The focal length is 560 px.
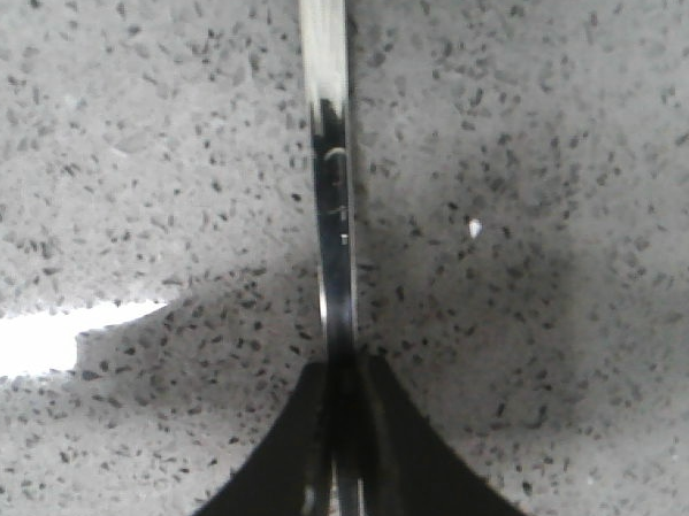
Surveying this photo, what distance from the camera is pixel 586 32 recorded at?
0.12m

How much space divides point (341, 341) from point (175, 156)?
5.1cm

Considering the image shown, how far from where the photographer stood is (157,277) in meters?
0.12

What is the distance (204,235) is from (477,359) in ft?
0.21

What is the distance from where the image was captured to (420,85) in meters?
0.12

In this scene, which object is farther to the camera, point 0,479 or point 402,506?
point 0,479

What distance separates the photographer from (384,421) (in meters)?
0.09

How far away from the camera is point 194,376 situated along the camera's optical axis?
12.2 cm

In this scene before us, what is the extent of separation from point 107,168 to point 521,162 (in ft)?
0.28

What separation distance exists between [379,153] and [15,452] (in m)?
0.10

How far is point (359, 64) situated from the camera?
0.11m

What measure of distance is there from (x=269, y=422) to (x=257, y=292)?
29mm

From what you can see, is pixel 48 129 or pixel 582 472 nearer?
pixel 48 129

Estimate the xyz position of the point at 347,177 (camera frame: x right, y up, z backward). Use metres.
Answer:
(0.001, 0.016, -0.115)

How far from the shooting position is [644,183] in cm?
12.3

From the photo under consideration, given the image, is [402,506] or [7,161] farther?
[7,161]

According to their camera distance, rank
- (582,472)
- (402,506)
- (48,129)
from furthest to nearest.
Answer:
1. (582,472)
2. (48,129)
3. (402,506)

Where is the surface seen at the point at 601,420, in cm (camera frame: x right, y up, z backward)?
(5.9, -3.7, -13.2)

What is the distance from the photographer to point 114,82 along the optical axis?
4.30 inches

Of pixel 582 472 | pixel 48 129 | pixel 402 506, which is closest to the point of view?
pixel 402 506

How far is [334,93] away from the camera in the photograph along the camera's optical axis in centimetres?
11.2

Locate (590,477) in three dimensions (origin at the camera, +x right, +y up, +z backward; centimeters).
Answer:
(5.7, -5.1, -13.5)

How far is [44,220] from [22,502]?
0.06m
